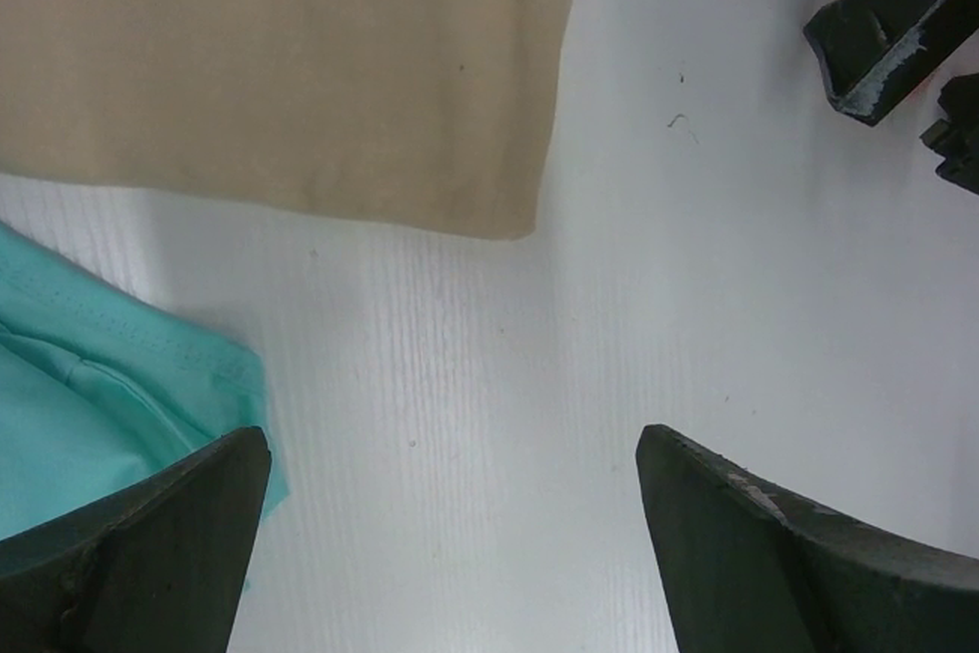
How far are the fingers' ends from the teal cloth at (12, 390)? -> 14.2 centimetres
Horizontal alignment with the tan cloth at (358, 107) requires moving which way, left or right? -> Left
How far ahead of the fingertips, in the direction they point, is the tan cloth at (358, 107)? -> 12.3 centimetres
